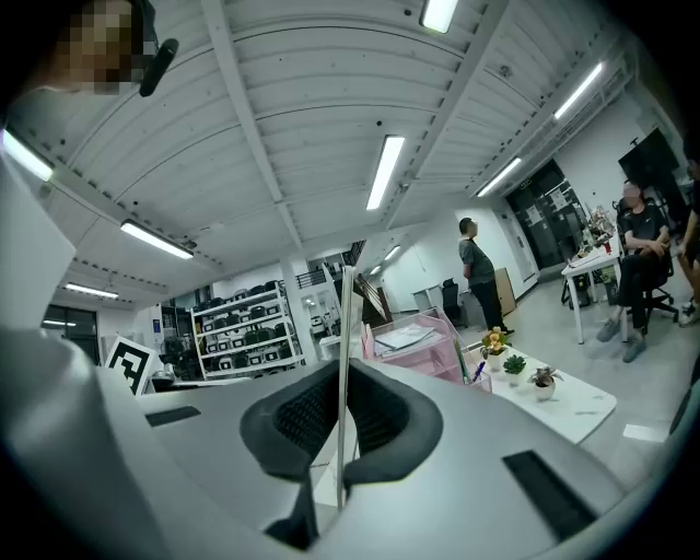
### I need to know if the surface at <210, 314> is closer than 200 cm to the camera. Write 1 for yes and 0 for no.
0

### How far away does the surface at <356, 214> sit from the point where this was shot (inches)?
126.7 in.

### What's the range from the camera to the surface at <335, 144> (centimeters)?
158.2 cm.

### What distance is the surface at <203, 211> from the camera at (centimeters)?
173.7 cm.

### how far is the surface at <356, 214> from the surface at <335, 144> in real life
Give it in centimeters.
168.2 cm.

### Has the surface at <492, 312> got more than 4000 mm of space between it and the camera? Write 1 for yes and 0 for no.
0

